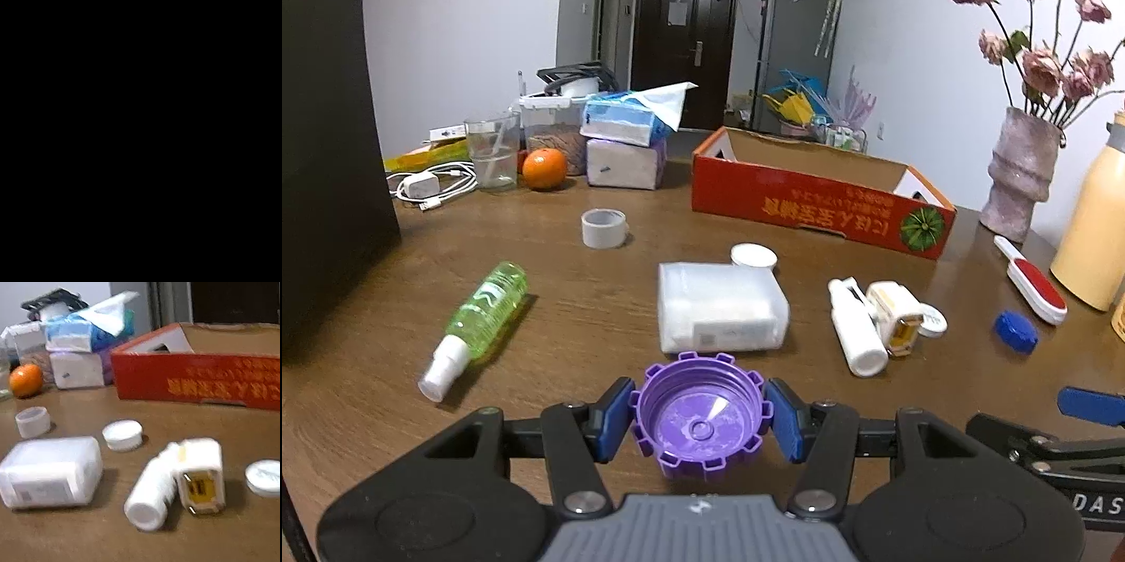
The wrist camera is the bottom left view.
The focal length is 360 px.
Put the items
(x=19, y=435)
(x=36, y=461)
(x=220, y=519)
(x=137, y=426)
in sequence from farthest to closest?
(x=19, y=435)
(x=137, y=426)
(x=36, y=461)
(x=220, y=519)

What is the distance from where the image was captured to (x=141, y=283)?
3.433m

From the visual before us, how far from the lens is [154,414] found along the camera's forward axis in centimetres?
46.6

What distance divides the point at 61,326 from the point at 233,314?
14.616 ft

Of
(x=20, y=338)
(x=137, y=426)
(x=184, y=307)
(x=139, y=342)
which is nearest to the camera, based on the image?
(x=137, y=426)

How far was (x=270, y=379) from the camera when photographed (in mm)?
404

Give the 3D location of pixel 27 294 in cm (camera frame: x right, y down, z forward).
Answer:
(-105.6, -117.1, 305.9)

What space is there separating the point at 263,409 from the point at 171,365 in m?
0.128

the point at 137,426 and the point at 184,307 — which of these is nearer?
the point at 137,426

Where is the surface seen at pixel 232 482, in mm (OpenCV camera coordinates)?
(78, 51, 299)

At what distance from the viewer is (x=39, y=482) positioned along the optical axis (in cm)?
29.7

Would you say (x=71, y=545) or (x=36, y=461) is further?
(x=36, y=461)

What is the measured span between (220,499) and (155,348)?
381 mm

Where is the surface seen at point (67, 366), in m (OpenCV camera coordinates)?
(-0.127, -0.098, 0.618)

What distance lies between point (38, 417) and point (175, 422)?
17.9cm

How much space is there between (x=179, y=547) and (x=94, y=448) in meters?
0.127

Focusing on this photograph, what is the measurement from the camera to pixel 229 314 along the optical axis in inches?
183.79

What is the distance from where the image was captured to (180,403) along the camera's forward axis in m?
0.485

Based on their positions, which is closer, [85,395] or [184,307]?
[85,395]

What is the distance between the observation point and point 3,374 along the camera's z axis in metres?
0.673

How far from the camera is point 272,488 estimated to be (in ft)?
0.885

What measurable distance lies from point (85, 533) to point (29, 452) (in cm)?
10.1

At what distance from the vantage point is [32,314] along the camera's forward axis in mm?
686
